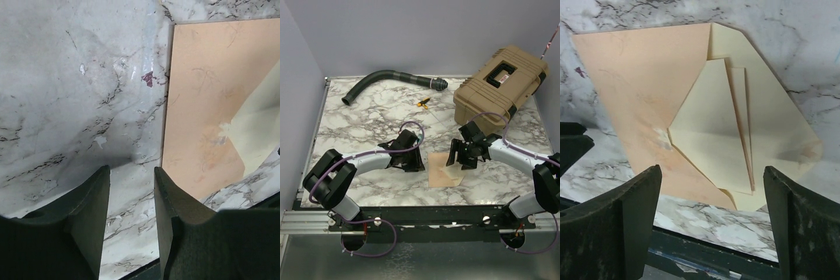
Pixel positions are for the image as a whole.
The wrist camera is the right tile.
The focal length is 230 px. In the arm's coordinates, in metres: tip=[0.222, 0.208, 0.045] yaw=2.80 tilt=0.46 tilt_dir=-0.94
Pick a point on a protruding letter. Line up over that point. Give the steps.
Protruding letter: at (707, 137)
Spot straight below the gripper: (728, 145)
Offset right in the picture ≈ -0.017 m
Offset up in the picture ≈ 0.003 m
Picture right, in the arm's axes = (cos(yaw), sin(yaw)) = (cos(2.80), sin(2.80)) = (-0.942, 0.335)
Picture up, in the arm's axes = (-sin(yaw), cos(yaw)) = (-0.335, -0.942)
Move = offset right · picture right + offset up · picture up = -0.017 · (-0.942, 0.335) + 0.003 · (-0.335, -0.942) = (0.015, -0.009) m
New position = tip + move = (0.222, 0.208) + (0.015, -0.009) = (0.237, 0.199) m
Distance to move = √(0.015² + (-0.009)²) = 0.017 m
Lined up before moving (within 0.02 m)? 0.017 < 0.02, so yes
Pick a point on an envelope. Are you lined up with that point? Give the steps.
Envelope: at (643, 87)
Spot straight below the gripper: (728, 145)
Offset right in the picture ≈ -0.067 m
Offset up in the picture ≈ 0.038 m
Picture right, in the arm's axes = (cos(yaw), sin(yaw)) = (cos(2.80), sin(2.80)) = (-0.942, 0.335)
Picture up, in the arm's axes = (-sin(yaw), cos(yaw)) = (-0.335, -0.942)
Move = offset right · picture right + offset up · picture up = -0.067 · (-0.942, 0.335) + 0.038 · (-0.335, -0.942) = (0.050, -0.058) m
New position = tip + move = (0.222, 0.208) + (0.050, -0.058) = (0.272, 0.150) m
Distance to move = √(0.050² + (-0.058)²) = 0.077 m
Lined up (within 0.02 m)? 0.077 ≥ 0.02, so no
